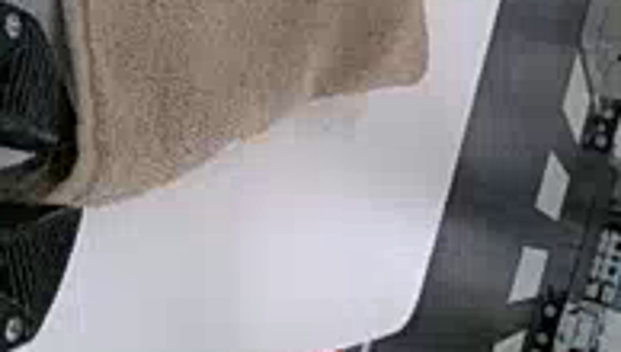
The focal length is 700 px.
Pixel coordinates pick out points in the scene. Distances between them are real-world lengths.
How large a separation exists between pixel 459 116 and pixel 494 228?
15.510ft

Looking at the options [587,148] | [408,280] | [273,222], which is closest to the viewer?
[273,222]

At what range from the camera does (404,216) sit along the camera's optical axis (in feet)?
1.775

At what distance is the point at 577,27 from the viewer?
6189 millimetres

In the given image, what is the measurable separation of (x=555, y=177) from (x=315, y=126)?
7.161m

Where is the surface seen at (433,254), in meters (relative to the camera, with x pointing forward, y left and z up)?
(3.986, -0.707, -0.449)

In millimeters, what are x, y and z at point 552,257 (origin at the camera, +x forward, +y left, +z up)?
(8354, -2914, -983)

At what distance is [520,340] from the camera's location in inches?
307.16

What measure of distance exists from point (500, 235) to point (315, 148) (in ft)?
17.340

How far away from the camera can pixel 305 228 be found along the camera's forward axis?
399 millimetres

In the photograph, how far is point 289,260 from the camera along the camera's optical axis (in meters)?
0.389

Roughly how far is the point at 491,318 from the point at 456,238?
1.936 meters

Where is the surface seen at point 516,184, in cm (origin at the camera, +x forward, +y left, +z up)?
(545.0, -162.2, -6.2)

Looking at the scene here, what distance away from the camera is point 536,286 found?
772.4 centimetres

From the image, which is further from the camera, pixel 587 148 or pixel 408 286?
pixel 587 148

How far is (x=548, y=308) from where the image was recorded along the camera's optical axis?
30.386ft

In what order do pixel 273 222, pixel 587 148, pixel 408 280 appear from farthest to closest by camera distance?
pixel 587 148
pixel 408 280
pixel 273 222

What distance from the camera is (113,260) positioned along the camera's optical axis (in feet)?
0.872

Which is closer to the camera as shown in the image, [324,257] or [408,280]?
[324,257]

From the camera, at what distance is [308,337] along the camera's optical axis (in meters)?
0.435

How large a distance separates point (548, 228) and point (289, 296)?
24.884ft

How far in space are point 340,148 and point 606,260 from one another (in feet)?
45.793

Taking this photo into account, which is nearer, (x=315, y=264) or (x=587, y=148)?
(x=315, y=264)
